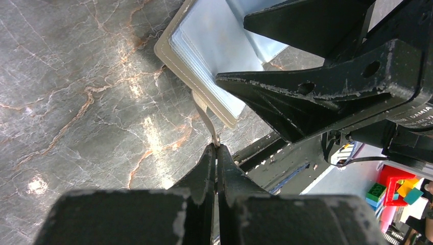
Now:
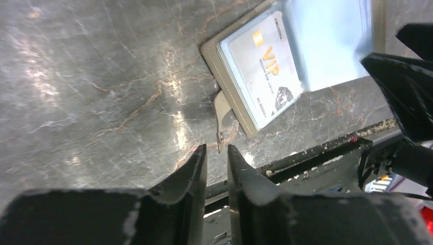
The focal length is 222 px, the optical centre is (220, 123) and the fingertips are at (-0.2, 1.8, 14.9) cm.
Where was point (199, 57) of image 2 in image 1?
[132, 56]
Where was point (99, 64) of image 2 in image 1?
[2, 78]
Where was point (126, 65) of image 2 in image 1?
[39, 75]
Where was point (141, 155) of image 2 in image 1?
[84, 173]
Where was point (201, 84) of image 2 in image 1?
[140, 85]
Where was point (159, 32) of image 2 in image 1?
[73, 32]
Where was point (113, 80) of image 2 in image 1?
[26, 95]
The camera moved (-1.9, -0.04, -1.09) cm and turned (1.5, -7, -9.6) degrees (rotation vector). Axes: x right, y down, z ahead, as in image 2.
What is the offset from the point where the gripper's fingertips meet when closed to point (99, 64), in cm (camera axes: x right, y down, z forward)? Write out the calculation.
In image 1: (2, 78)
Lens distortion: small
With the camera's turn undone = (2, 78) rotated by (-1.5, 7, 9.6) degrees = (59, 58)
Parallax in x = 59 − 99 = -40 px
Pixels from centre = 59 − 220 = -161 px
Depth = (focal length × move right − pixels from centre × move ahead) / parallax = (222 × (-1.9) − (-161) × (-1.09)) / (-40) = (-421.8 − 175.49) / (-40) = -597.29 / (-40) = 14.9 cm
Right of the camera = (x − centre x) × depth / focal length = (99 − 220) × 14.9 / 222 = -8.1 cm
Down from the camera = (y − centre y) × depth / focal length = (64 − 123) × 14.9 / 222 = -4.0 cm
From the fingertips = (right, down, depth) − fingertips = (-8.1, -4.0, 14.9) − (-0.2, 1.8, 14.9) = (-7.9, -5.8, 0.0) cm
Between the fingers? no
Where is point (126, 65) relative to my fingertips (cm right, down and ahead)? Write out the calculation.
In image 1: (39, 75)
Lens distortion: small
With the camera's turn undone = (39, 75) rotated by (-1.5, 7, 9.6) degrees = (90, 60)
Parallax in x = 90 − 126 = -36 px
Pixels from centre = 90 − 220 = -130 px
Depth = (focal length × move right − pixels from centre × move ahead) / parallax = (222 × (-1.9) − (-130) × (-1.09)) / (-36) = (-421.8 − 141.7) / (-36) = -563.5 / (-36) = 15.7 cm
Right of the camera = (x − centre x) × depth / focal length = (126 − 220) × 15.7 / 222 = -6.6 cm
Down from the camera = (y − centre y) × depth / focal length = (65 − 123) × 15.7 / 222 = -4.1 cm
From the fingertips = (right, down, depth) − fingertips = (-6.6, -4.1, 15.7) − (-0.2, 1.8, 14.9) = (-6.4, -5.9, 0.8) cm
Between the fingers? no
